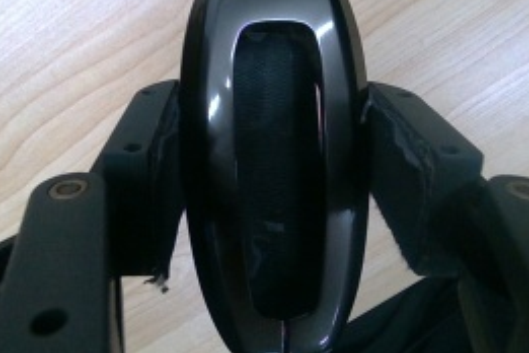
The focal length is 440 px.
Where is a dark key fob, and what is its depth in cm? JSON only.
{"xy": [272, 165], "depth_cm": 10.1}
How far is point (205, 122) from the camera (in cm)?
9.8
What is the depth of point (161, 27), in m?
0.24
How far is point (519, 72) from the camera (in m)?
0.26
